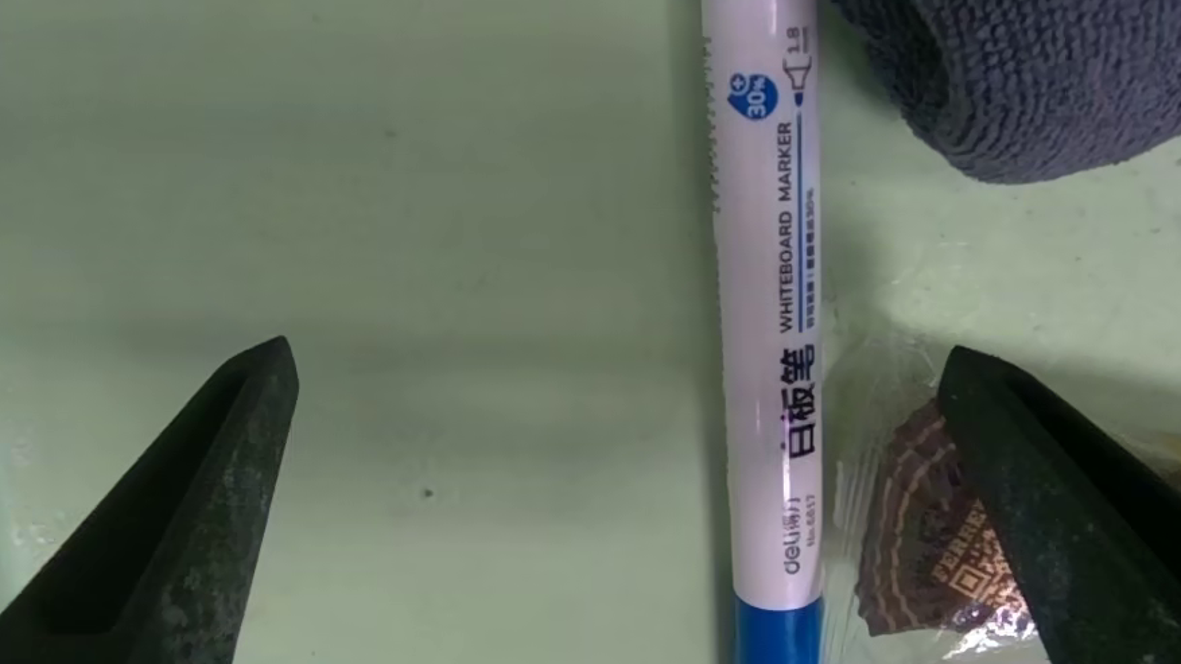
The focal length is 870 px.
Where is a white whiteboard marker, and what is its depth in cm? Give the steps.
Location: (770, 350)
Edge pixels: (723, 350), (822, 349)
Size in the image = sqrt((822 - 723)^2 + (350 - 349)^2) = 99 px
Real size: about 1.5 cm
Distance = focal length * real size / size in the image = 870 * 1.5 / 99 = 13.2 cm
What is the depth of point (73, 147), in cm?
14.3
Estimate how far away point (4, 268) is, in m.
0.150
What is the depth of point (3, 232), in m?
0.148
